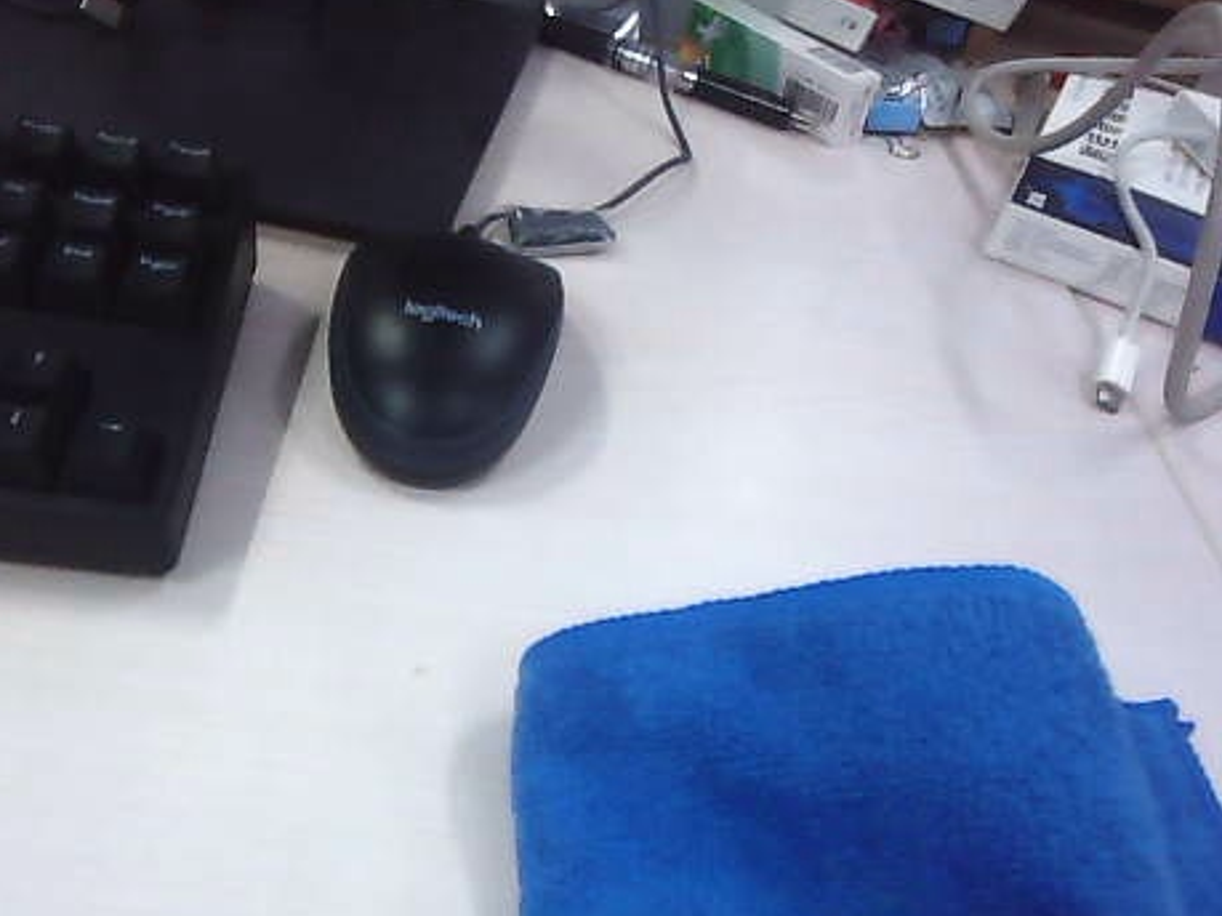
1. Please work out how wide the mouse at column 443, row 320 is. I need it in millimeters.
57 millimeters.
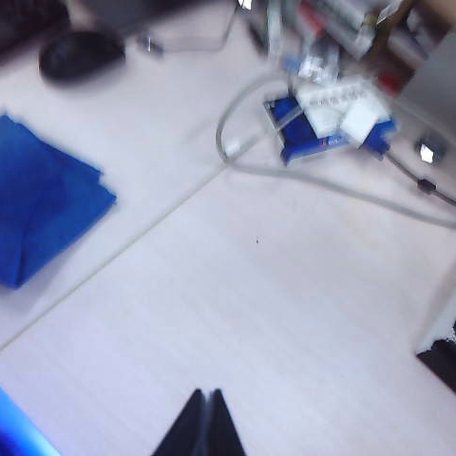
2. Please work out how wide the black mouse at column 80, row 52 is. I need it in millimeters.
59 millimeters.
